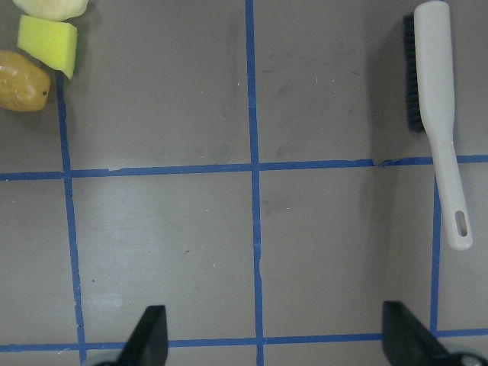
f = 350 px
The distance from the fingertips to the brush handle @ (456, 224) is 30.3 cm.
